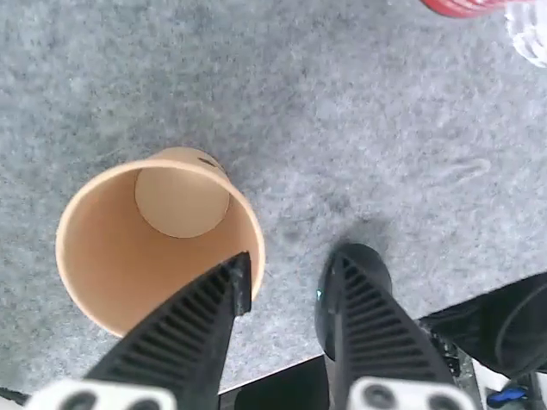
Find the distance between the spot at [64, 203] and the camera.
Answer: 22.0 cm, roughly.
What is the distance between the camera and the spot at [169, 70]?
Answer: I'd estimate 20.5 cm.
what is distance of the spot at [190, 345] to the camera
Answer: 9.1 cm or so.
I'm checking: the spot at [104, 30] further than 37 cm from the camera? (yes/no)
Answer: no
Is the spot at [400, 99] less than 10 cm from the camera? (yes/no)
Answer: no
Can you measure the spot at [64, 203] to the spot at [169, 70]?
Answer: My estimate is 9.5 cm.
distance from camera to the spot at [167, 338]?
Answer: Around 9.0 cm.
